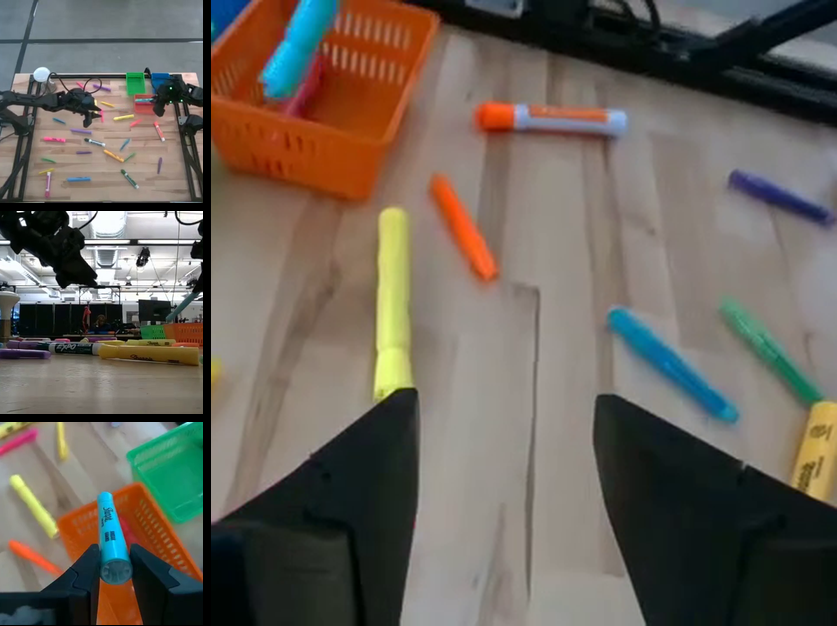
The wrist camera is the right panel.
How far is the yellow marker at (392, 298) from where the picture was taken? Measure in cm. Maybe 28.3 cm.
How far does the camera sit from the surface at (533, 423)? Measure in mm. Its depth is about 282 mm.
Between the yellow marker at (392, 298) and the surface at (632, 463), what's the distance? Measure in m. Around 0.214 m.
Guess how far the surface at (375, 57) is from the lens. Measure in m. 0.392 m.
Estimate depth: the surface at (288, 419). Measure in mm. The depth is 245 mm.
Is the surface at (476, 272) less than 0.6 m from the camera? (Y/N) Y
